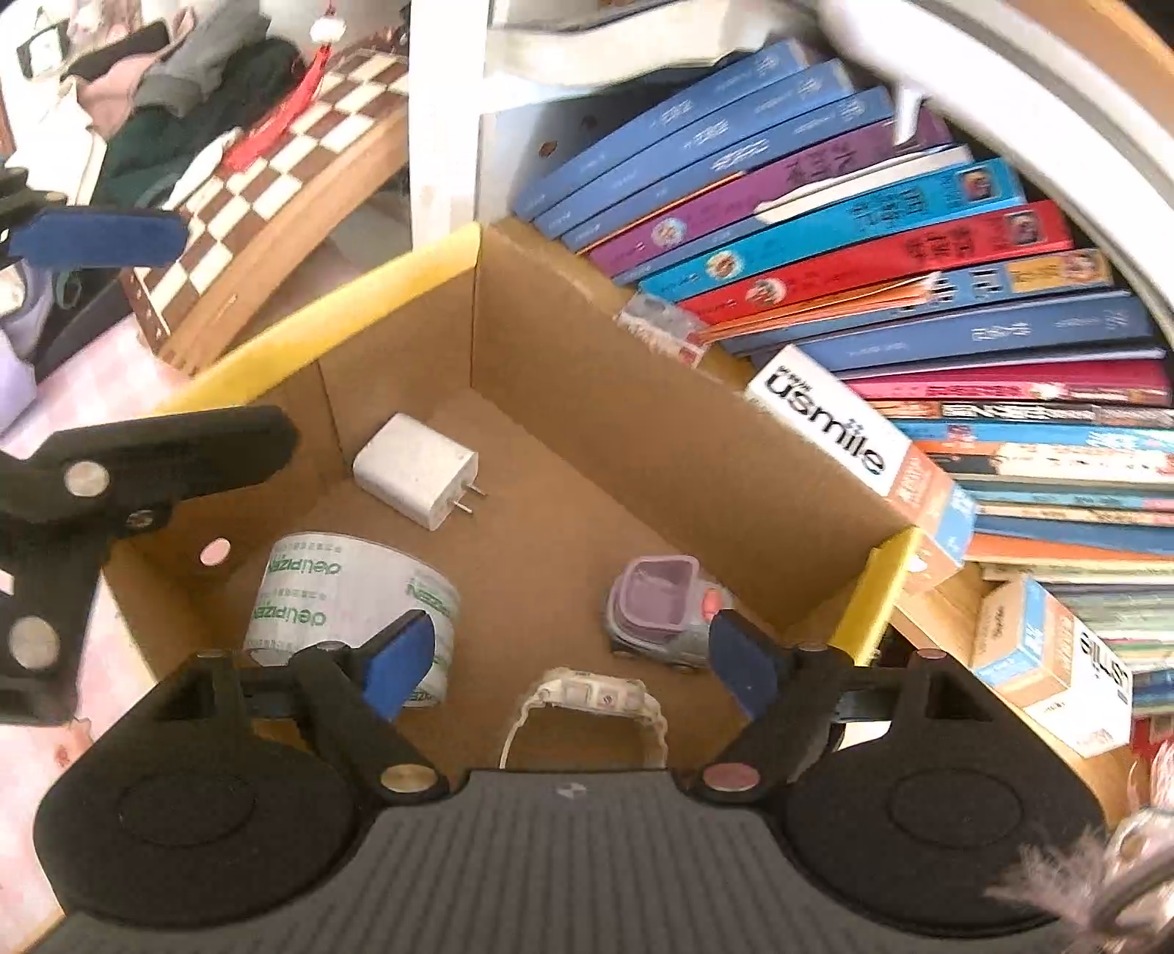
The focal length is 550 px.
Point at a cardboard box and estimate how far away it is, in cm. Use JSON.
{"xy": [607, 412], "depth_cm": 25.3}
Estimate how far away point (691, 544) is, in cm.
27.2
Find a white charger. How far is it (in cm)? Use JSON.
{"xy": [417, 470], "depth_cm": 26.3}
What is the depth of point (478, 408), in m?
0.32
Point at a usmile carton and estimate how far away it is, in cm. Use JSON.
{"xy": [860, 433], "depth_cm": 24.9}
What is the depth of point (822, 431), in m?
0.24
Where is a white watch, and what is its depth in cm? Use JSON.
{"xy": [587, 694], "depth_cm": 19.9}
